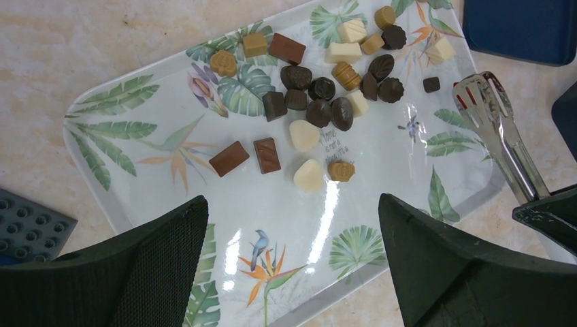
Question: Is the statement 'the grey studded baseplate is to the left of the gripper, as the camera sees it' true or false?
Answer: true

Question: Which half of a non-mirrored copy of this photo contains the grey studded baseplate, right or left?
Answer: left

